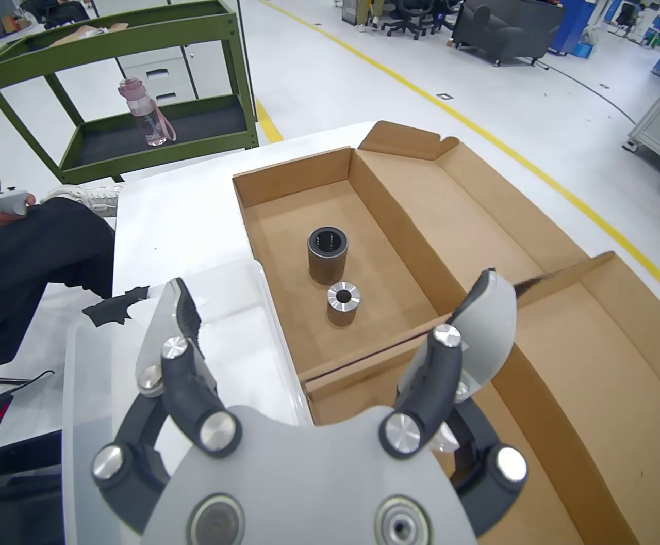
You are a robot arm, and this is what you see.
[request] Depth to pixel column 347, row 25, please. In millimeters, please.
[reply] 3171 millimeters
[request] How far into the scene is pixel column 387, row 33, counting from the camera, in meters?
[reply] 2.939 meters
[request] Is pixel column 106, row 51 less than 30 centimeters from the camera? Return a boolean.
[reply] false
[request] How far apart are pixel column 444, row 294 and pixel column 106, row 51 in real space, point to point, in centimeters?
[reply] 91.6 centimeters
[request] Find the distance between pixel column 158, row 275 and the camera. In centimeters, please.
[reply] 37.1 centimeters
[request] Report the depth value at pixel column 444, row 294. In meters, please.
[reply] 0.303 meters
